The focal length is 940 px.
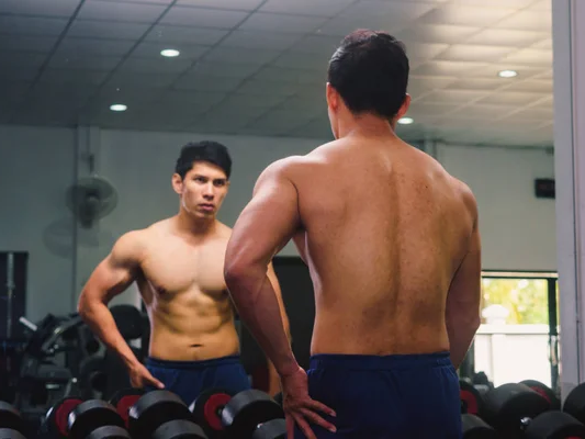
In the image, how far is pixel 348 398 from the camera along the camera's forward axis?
1.75 metres

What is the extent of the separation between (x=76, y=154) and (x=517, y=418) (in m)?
2.43

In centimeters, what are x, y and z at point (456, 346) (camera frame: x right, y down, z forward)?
(36, 28, 205)

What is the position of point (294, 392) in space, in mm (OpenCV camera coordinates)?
(4, 329, 1786)

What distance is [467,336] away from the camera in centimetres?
204

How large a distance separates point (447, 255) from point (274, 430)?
3.77ft

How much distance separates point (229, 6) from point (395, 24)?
87cm

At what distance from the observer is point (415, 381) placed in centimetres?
178

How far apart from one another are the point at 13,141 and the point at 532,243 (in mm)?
2819

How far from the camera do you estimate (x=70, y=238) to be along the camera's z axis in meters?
4.49

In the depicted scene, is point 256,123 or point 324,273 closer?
point 324,273

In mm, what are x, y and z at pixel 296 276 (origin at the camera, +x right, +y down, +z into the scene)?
(20, 254, 4216)

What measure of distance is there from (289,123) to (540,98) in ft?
4.56

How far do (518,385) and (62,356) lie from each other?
6.66 feet

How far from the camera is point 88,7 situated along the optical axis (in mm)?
4471

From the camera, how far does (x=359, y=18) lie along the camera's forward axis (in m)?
4.79

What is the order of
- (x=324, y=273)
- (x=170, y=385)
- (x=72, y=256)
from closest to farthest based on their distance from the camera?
(x=324, y=273)
(x=170, y=385)
(x=72, y=256)

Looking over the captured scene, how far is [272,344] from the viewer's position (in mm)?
1775

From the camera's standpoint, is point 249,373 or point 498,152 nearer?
point 249,373

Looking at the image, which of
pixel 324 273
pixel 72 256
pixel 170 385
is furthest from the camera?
pixel 72 256

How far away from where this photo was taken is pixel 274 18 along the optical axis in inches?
185

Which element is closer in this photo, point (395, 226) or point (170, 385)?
point (395, 226)

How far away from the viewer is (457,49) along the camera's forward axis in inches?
198
